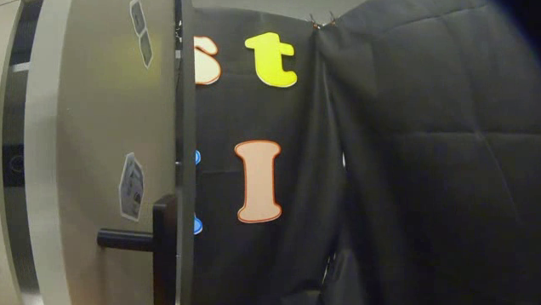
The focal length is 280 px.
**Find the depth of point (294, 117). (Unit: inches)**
18.2 inches.

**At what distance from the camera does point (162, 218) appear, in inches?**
3.9 inches.

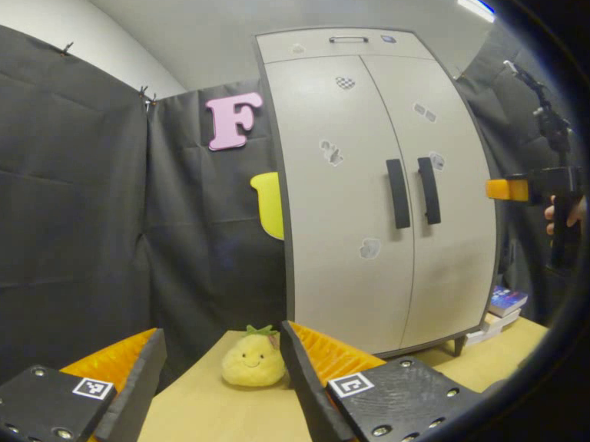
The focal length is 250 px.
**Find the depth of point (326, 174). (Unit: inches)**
20.5 inches.

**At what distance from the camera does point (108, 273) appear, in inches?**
29.6 inches.

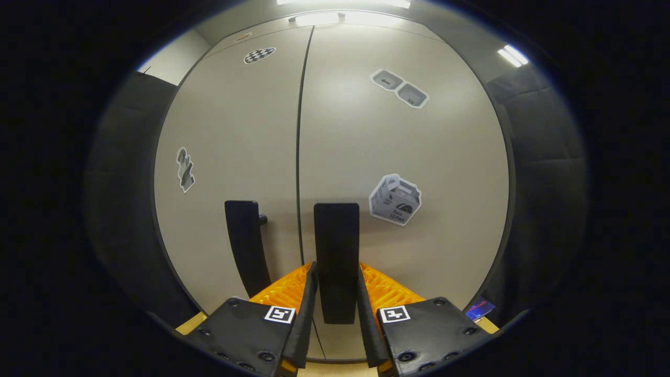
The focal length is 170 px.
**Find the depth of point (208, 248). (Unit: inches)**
6.1 inches.

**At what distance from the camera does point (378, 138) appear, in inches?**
5.4 inches.

